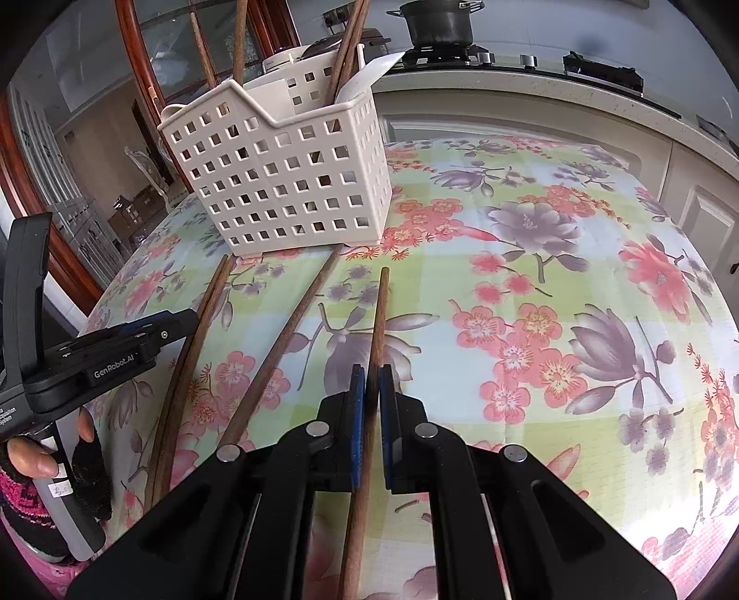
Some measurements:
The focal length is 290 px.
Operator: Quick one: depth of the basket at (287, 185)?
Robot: 0.179 m.
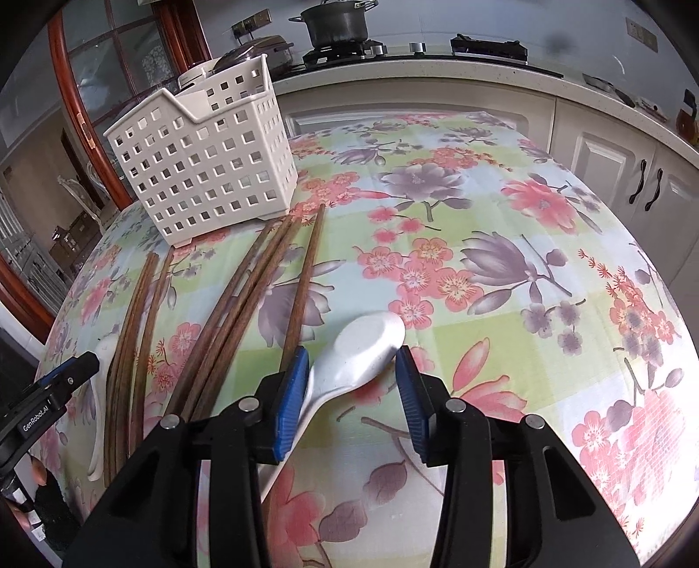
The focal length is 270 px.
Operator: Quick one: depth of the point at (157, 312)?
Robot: 0.191 m.
